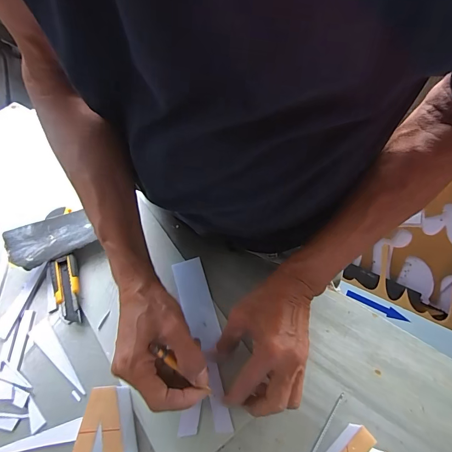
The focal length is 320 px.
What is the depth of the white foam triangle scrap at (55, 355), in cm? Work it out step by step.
Opposite edges: (43, 319), (82, 395)
True span ≈ 10.0 cm
Span in the image = sqrt((82 - 43)^2 + (395 - 319)^2) = 85 px
Distance = focal length * true span / span in the image = 320 * 10.0 / 85 = 37.6 cm
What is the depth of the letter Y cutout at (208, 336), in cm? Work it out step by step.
Opposite edges: (183, 260), (196, 433)
True span ≈ 20.8 cm
Span in the image = sqrt((196 - 183)^2 + (433 - 260)^2) = 173 px
Distance = focal length * true span / span in the image = 320 * 20.8 / 173 = 38.5 cm
